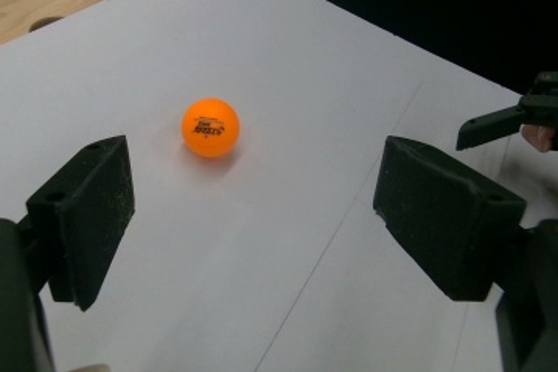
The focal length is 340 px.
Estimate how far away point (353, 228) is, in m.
0.23
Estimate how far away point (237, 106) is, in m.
0.28
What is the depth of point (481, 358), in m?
0.20
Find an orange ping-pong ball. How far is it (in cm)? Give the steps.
Location: (212, 125)
Endpoints: (210, 98), (210, 156)
Apparent size = 156 - 98 = 58 px
Real size: about 3.8 cm
Distance from the camera = focal length * real size / apparent size = 340 * 3.8 / 58 = 22.3 cm
